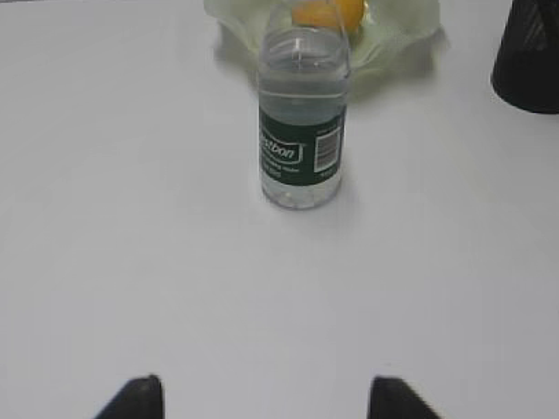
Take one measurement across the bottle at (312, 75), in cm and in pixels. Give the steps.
Actual span ≈ 5.4 cm
Opposite edges: (258, 75), (347, 75)
Span in pixels = 347 - 258 = 89 px
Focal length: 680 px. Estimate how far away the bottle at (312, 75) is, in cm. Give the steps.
Distance from the camera = focal length * actual span / span in pixels = 680 * 5.4 / 89 = 41.3 cm
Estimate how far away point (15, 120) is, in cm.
55.5
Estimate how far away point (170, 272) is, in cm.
44.6
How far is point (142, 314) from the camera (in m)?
0.424
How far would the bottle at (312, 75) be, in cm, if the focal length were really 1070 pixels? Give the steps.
Distance from the camera = focal length * actual span / span in pixels = 1070 * 5.4 / 89 = 64.9 cm
